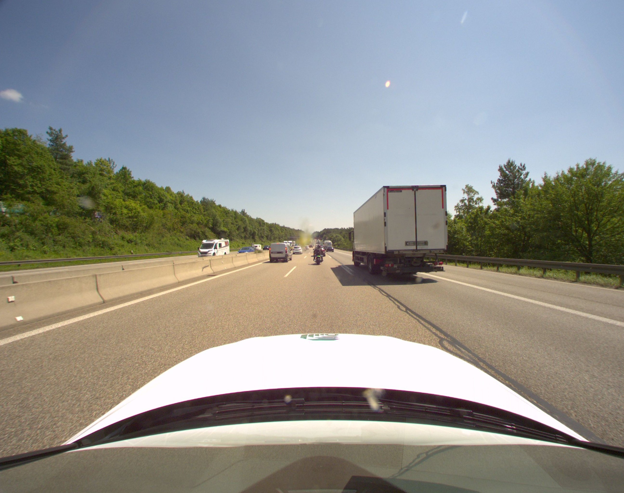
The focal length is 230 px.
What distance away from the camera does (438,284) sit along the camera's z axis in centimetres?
898

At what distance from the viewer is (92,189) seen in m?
36.0

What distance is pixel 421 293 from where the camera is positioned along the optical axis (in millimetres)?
7299

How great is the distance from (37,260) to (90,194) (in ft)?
54.5

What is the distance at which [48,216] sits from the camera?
2912 cm

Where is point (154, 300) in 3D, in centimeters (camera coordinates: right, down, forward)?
(-478, 162, 689)

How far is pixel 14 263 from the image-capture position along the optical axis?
19.6 m

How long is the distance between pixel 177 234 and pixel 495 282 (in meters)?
69.0

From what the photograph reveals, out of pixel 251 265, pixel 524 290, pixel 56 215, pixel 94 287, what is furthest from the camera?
pixel 56 215

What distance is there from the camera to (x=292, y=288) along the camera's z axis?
8396 millimetres

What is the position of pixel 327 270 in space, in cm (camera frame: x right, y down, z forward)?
(68, 158, 1450)

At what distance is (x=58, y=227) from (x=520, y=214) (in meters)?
50.0

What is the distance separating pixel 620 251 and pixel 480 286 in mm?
12950

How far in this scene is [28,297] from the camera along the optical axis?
4.99 metres

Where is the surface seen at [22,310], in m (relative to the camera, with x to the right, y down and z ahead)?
(-6.10, 1.34, 4.85)

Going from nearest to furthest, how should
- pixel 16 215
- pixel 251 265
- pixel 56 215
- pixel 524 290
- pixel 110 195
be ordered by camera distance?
pixel 524 290, pixel 251 265, pixel 16 215, pixel 56 215, pixel 110 195

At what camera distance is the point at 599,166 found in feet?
46.0

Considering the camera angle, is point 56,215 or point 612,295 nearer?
point 612,295

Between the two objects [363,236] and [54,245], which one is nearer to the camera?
[363,236]

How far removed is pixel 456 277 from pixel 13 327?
1363 cm

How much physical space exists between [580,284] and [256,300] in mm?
11112

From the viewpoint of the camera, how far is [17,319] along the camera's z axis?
4.63 meters

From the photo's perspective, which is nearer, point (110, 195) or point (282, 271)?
point (282, 271)
